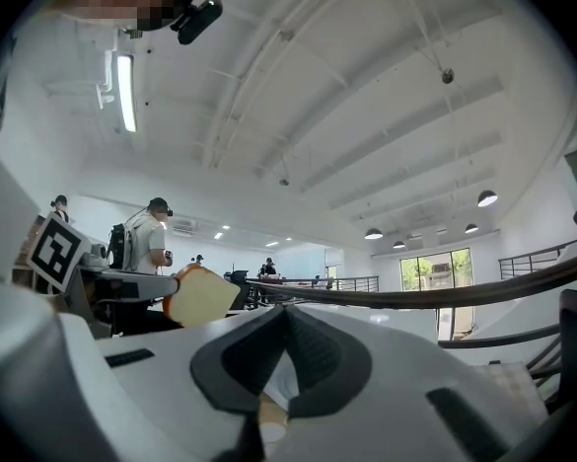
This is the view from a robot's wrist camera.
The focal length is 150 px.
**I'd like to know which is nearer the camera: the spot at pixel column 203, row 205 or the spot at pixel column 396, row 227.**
The spot at pixel column 203, row 205.

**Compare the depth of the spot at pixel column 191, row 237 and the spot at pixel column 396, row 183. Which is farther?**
The spot at pixel column 191, row 237 is deeper.

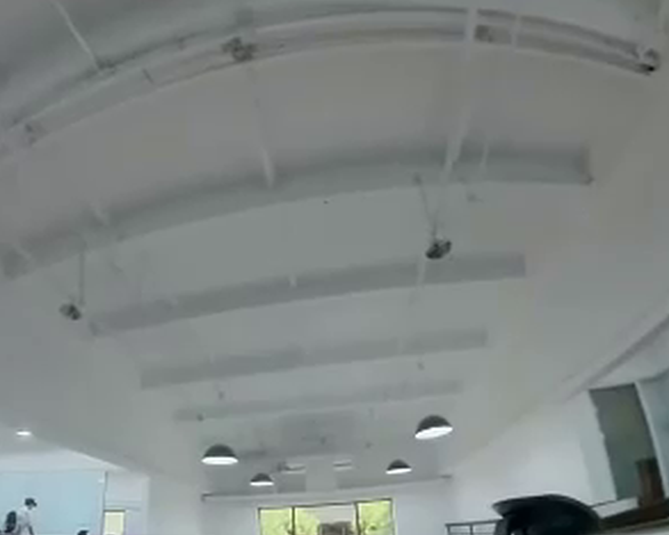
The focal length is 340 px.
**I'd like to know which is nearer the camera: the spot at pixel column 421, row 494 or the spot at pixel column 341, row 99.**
The spot at pixel column 341, row 99.

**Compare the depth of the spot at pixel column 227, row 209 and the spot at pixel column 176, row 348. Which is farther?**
The spot at pixel column 176, row 348 is deeper.

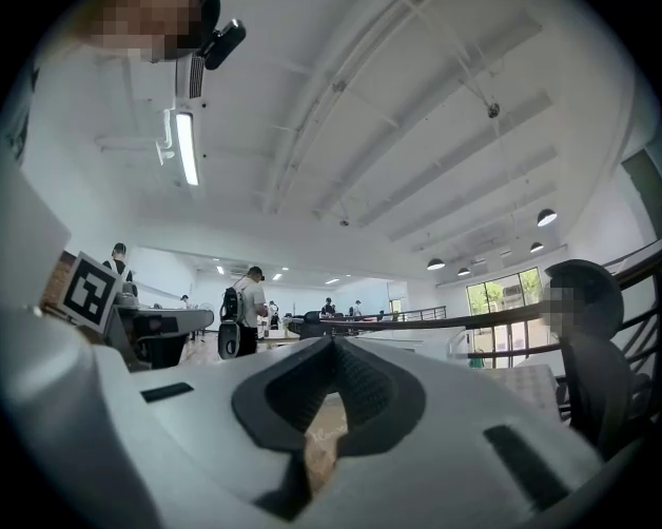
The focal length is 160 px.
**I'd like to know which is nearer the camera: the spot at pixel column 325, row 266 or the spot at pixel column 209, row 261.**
The spot at pixel column 325, row 266.

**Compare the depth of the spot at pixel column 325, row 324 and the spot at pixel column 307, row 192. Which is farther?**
The spot at pixel column 307, row 192 is deeper.

